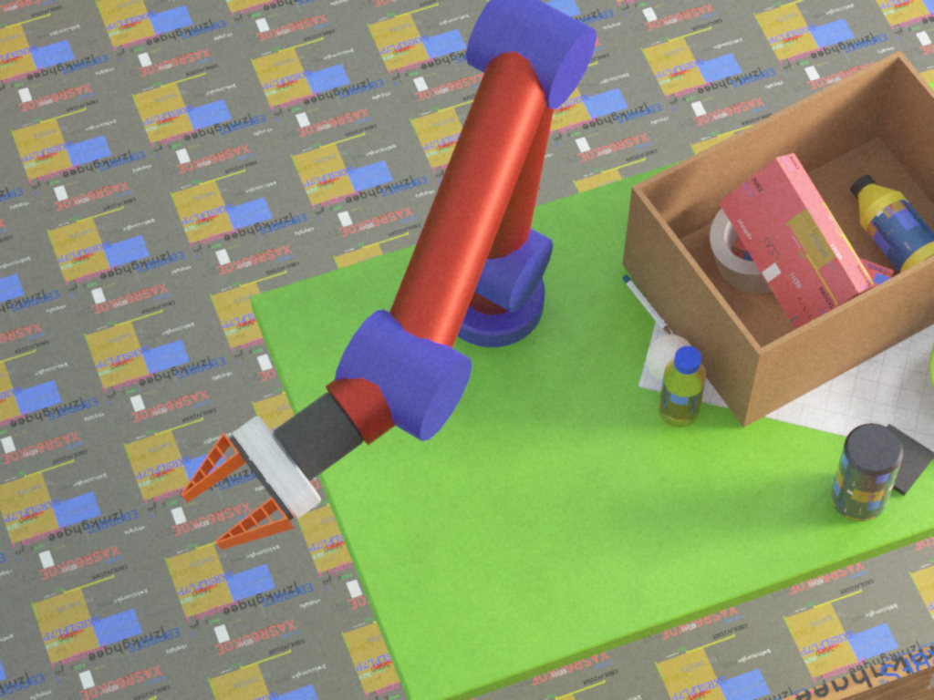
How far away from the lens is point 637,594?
9.717 feet

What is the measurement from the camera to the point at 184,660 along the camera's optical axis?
3.702 meters

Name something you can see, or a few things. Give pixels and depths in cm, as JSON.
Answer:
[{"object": "pencil", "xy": [646, 303], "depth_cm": 314.3}, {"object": "bottle", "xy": [682, 388], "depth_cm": 299.2}]

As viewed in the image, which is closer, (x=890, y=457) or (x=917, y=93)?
(x=890, y=457)

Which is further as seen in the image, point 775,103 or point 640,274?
point 775,103

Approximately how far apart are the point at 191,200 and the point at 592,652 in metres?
1.396

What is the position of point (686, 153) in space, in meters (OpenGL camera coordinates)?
(0.344, 0.309, -4.142)

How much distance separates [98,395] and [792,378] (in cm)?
127.5

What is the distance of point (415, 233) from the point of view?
13.321 feet

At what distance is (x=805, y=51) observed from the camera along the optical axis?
13.923 feet

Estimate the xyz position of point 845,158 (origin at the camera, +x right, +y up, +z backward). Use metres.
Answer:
(0.468, 0.237, -3.257)

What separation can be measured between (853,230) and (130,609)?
1202 millimetres

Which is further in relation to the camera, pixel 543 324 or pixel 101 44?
pixel 101 44

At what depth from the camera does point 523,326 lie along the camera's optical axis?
10.161 ft

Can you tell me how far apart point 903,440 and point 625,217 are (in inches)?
17.35

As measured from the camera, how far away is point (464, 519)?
300.6 centimetres

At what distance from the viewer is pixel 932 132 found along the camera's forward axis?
3141 mm

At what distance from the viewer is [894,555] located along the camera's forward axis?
379.8cm
